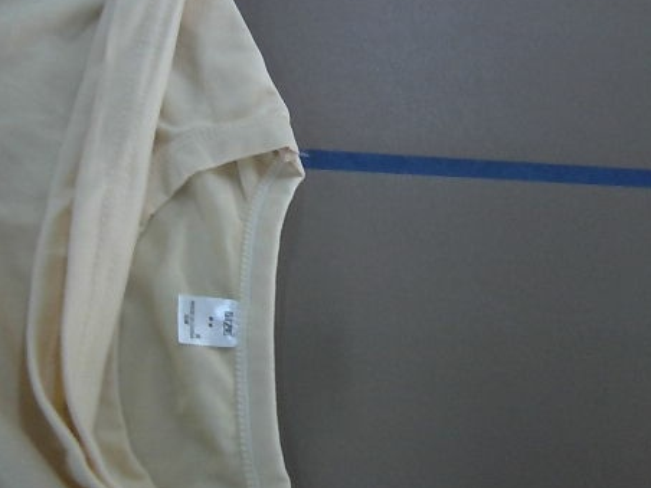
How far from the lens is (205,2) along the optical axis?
1.052 ft

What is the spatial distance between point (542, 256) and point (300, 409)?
0.135 m

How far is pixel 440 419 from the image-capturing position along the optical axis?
290 millimetres

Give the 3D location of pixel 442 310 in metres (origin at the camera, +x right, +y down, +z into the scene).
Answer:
(0.054, 0.030, 0.303)

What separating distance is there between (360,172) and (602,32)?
0.533 ft

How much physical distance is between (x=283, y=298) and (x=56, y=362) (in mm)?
93

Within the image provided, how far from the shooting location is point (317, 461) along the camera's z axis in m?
0.280

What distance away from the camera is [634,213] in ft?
1.075

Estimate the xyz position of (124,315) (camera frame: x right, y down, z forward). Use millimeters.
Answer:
(-84, 30, 285)

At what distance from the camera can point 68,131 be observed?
0.299m

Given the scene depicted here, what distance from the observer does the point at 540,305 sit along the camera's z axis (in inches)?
12.16

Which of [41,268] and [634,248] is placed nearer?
[41,268]

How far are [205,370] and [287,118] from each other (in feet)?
0.384

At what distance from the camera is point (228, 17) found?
1.049 feet

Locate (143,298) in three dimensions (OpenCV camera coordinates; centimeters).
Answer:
(-7.7, 2.3, 28.8)

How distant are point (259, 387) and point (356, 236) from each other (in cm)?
8.1

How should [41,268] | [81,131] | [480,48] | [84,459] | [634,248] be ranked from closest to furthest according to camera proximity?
1. [84,459]
2. [41,268]
3. [81,131]
4. [634,248]
5. [480,48]

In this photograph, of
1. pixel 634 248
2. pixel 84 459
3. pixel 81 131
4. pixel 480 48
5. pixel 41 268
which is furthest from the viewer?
pixel 480 48

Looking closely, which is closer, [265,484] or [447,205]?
[265,484]

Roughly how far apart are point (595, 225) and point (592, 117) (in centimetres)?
6.0

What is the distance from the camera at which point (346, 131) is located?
1.058 ft

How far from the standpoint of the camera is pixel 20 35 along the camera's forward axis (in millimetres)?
312

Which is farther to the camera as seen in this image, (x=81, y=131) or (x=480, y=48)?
(x=480, y=48)
